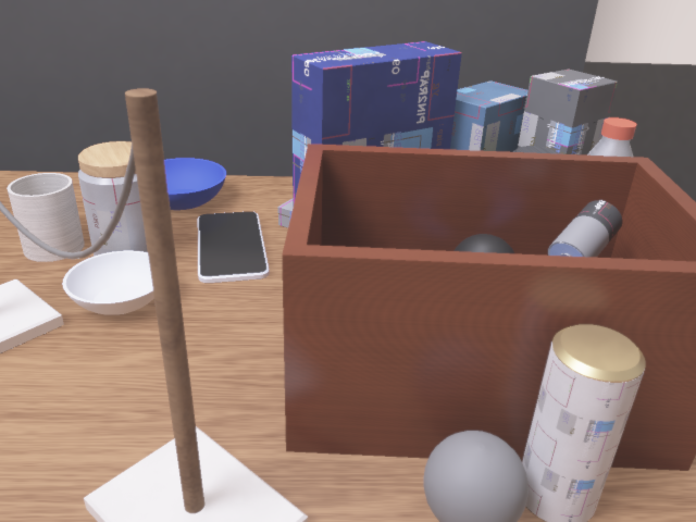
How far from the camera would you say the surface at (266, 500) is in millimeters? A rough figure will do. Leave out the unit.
416
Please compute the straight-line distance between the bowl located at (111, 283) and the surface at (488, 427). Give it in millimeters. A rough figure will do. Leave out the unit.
411
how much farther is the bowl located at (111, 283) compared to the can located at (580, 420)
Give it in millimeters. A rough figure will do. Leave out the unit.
277
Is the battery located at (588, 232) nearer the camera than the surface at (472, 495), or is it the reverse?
surface at (472, 495)
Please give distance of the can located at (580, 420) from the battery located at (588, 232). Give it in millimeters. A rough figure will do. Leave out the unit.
175
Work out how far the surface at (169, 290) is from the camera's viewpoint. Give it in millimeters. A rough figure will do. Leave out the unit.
320
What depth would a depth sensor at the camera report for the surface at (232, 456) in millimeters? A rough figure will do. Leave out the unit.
449
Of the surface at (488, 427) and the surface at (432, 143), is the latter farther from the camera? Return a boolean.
true
